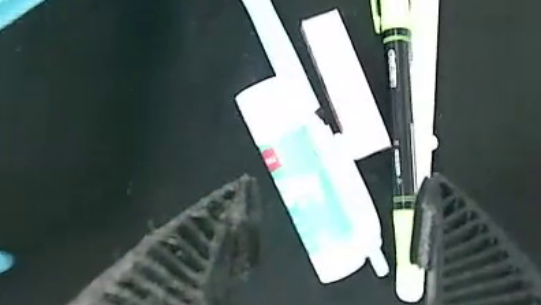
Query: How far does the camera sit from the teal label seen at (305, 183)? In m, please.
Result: 0.259 m
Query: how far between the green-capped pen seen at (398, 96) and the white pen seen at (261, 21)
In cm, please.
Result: 6.8 cm
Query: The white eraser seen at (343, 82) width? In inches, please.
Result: 0.7 in
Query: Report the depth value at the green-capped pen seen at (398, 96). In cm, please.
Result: 26.5 cm
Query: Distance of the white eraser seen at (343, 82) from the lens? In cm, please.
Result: 26.7 cm
